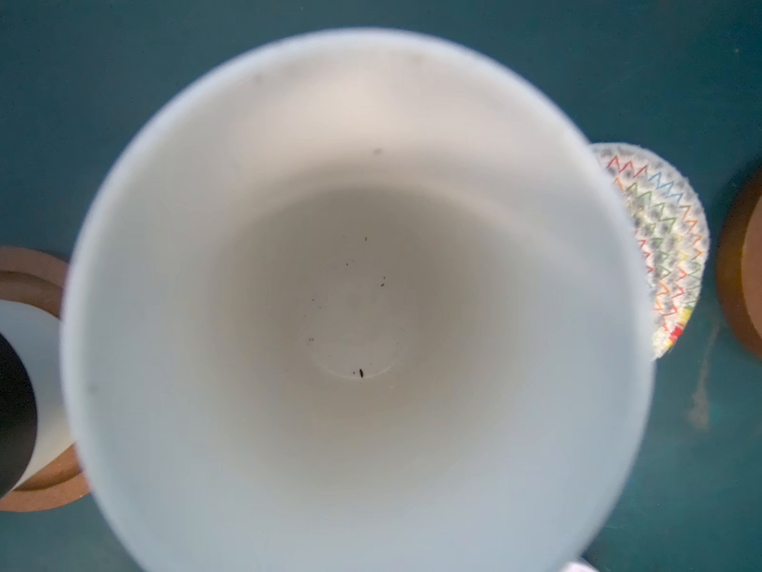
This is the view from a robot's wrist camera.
Is it a move to the right to line the TCP up with the brown wooden coaster located at (6,272)? -> No.
What's the along-axis gap between the gripper tips and the brown wooden coaster located at (6,272)? [mm] Answer in a sentence. -> To be level with the brown wooden coaster located at (6,272), the gripper must still advance 74 mm.
Please tell me how far I should go up or down in the tool frame to center on the brown wooden coaster located at (6,272). [mm] Answer in a sentence. -> On the wrist cam picture, the brown wooden coaster located at (6,272) is away from where the fingers aim, vertically, by 41 mm up.
